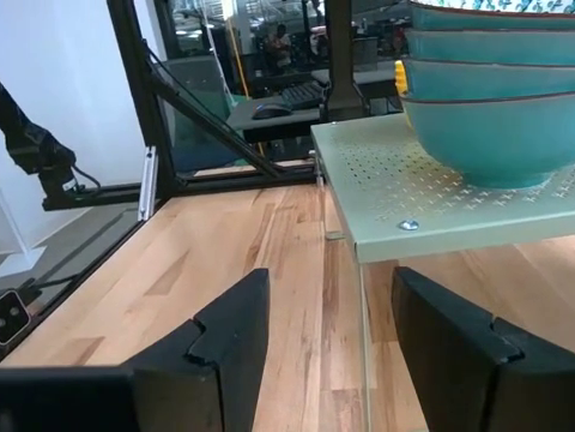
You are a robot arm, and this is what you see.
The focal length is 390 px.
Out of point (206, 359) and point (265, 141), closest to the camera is point (206, 359).
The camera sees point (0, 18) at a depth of 273.2 cm.
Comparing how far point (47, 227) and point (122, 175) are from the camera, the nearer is point (47, 227).
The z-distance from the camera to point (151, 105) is 73.5 cm.
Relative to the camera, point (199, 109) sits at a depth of 77.3 cm.
